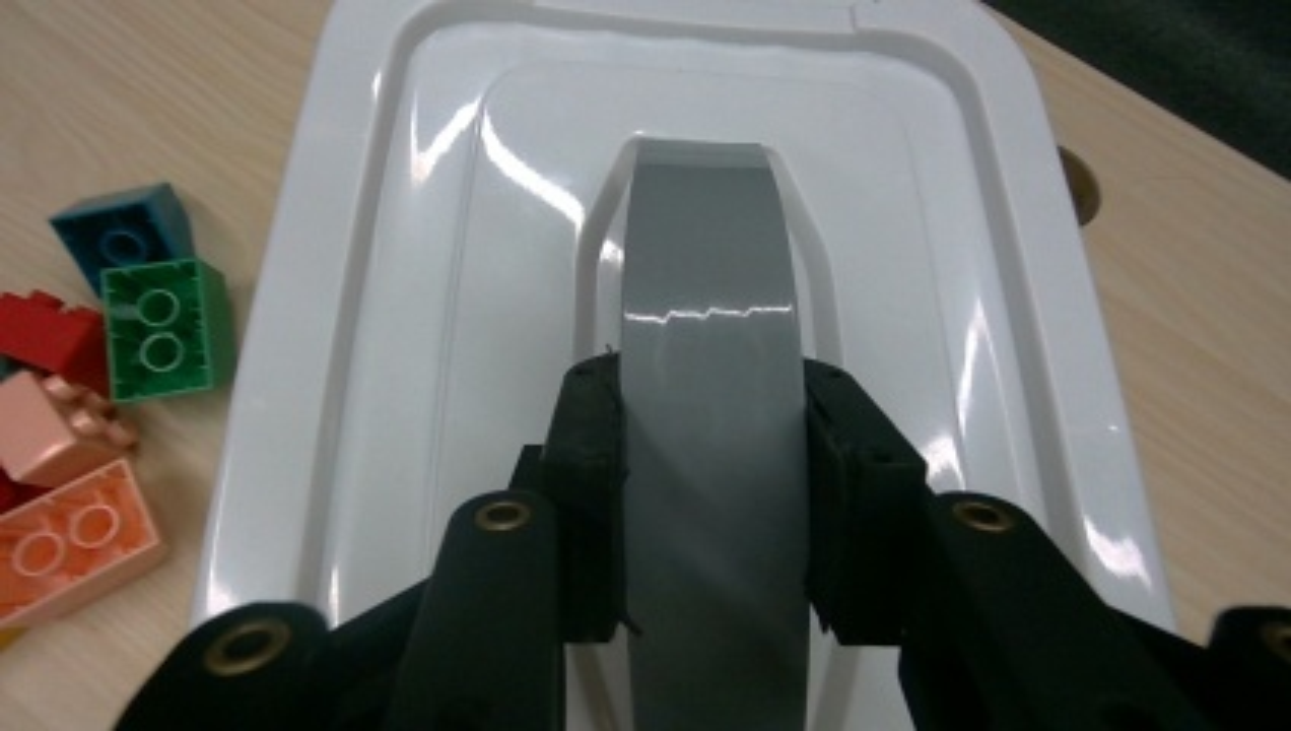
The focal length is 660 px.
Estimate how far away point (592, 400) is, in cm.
9.3
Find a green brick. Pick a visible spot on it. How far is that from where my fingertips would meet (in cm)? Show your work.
Where the fingertips would meet: pixel (696, 403), depth ≈ 11.2 cm
Green brick: pixel (172, 357), depth ≈ 23.2 cm
Forward = object depth - fingertip depth = 23.2 - 11.2 = 12.0 cm
Right of the fingertips ≈ -17.5 cm
Down from the fingertips ≈ -0.9 cm
Total distance = sqrt(forward^2 + right^2 + down^2) = sqrt(12.0^2 + (-17.5)^2 + (-0.9)^2) = 21.2 cm
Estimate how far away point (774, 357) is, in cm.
9.4
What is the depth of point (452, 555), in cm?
6.7
